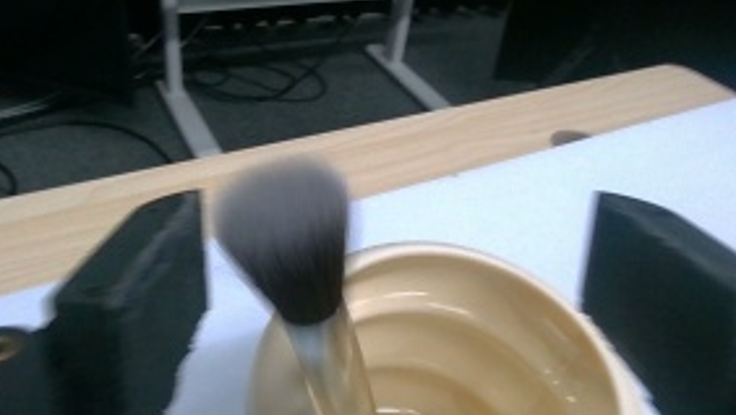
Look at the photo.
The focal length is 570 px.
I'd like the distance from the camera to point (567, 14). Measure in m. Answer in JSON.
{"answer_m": 1.54}
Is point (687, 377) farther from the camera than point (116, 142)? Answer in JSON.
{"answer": false}
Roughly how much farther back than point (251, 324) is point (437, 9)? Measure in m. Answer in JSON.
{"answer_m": 2.19}
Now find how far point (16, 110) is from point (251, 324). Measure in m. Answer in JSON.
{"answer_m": 1.61}
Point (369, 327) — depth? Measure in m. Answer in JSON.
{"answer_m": 0.19}
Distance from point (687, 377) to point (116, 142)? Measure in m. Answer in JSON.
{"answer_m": 1.64}
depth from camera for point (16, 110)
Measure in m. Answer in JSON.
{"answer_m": 1.54}
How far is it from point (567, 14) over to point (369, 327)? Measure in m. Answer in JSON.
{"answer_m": 1.56}
